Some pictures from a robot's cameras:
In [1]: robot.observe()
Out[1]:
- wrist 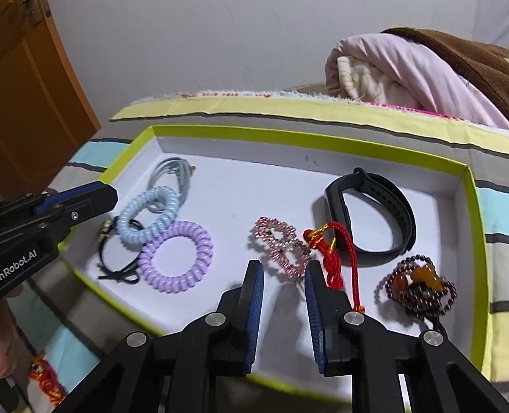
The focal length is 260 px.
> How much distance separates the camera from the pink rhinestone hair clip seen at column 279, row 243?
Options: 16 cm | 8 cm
16 cm
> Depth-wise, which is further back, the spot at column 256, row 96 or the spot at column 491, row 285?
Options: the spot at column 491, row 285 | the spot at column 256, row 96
the spot at column 256, row 96
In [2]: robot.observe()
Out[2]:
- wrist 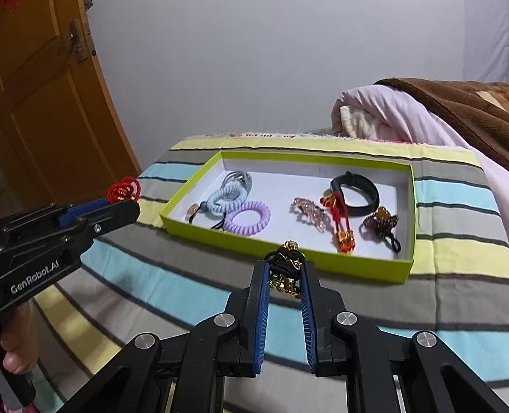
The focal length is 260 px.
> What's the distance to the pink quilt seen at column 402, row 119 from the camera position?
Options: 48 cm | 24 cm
48 cm
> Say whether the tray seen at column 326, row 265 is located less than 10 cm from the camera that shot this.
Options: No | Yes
No
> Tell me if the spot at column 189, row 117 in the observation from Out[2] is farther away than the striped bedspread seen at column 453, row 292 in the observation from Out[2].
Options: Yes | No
Yes
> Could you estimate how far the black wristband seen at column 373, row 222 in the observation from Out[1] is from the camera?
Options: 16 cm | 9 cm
16 cm
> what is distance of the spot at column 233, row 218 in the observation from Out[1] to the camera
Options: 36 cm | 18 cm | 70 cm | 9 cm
18 cm
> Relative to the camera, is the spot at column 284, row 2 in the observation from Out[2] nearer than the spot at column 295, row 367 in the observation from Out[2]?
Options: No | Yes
No
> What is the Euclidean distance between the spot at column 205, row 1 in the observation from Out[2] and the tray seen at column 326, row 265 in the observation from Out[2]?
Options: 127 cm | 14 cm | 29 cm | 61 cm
127 cm
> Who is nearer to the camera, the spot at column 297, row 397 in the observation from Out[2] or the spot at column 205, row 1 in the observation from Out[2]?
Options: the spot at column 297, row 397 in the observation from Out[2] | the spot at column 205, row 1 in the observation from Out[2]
the spot at column 297, row 397 in the observation from Out[2]
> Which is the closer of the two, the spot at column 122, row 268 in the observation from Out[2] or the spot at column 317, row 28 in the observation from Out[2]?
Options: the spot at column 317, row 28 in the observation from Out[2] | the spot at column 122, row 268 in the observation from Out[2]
the spot at column 122, row 268 in the observation from Out[2]
